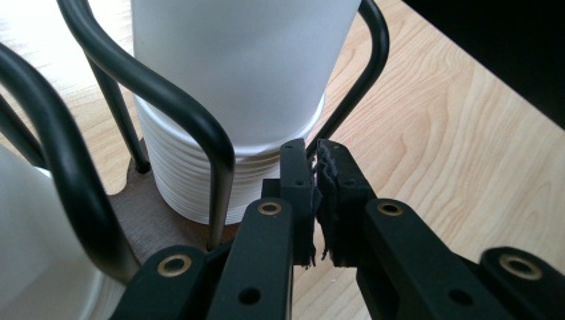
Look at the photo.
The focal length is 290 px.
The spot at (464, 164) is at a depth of 10 inches.
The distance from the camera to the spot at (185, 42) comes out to 3 inches.
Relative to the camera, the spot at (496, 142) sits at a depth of 12 inches.
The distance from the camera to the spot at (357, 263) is 3 inches.
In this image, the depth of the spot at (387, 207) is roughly 3 inches.
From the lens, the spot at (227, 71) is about 3 inches away.
